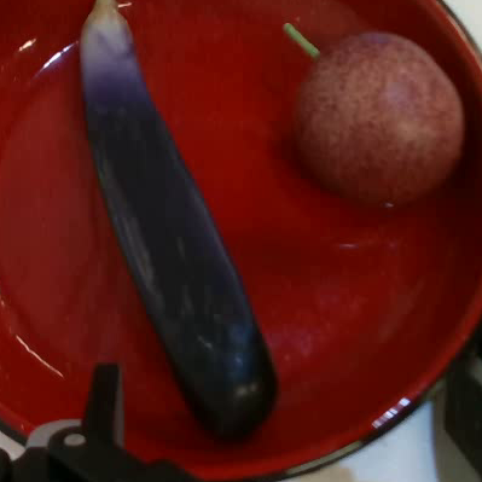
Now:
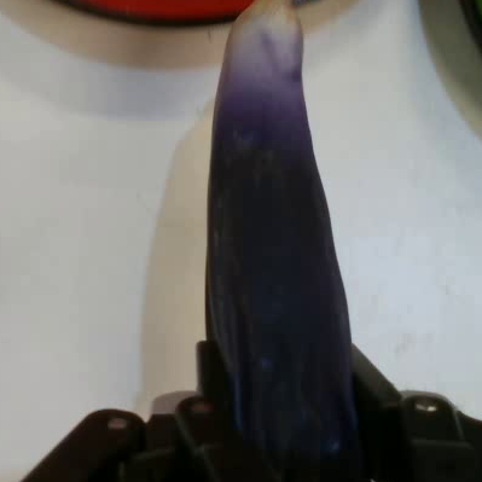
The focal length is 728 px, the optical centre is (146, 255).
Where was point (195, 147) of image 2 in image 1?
out of view
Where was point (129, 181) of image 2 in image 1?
out of view
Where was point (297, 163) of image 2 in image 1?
moved
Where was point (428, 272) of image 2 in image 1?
out of view
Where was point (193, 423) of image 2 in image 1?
on the gripper
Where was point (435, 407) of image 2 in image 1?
on the gripper
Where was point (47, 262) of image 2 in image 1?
out of view
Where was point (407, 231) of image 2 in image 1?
out of view
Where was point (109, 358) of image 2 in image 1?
out of view
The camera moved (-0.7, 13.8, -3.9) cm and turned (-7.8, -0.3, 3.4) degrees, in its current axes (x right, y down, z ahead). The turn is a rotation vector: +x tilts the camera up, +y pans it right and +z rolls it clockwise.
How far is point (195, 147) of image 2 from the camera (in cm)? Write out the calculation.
Match in image 1: out of view, so can't triangulate
Depth by eye ≈ 32.4 cm
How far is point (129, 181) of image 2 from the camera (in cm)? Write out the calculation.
Match in image 1: out of view, so can't triangulate
Depth by eye ≈ 32.5 cm
